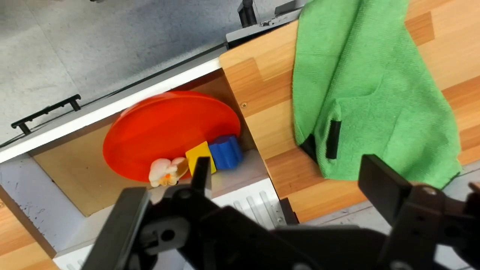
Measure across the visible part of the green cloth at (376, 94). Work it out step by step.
True size ≈ 15.3 cm
Edge pixels: (292, 94), (441, 94)
Size in pixels = 441 - 292 = 149 px
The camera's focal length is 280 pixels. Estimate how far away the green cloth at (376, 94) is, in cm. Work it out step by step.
Distance from the camera = focal length * true size / size in pixels = 280 * 15.3 / 149 = 28.8 cm
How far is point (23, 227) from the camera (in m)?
0.368
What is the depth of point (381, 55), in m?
0.278
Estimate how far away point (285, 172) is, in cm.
34.6
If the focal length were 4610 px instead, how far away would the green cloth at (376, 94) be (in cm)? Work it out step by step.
Distance from the camera = focal length * true size / size in pixels = 4610 * 15.3 / 149 = 473.4 cm
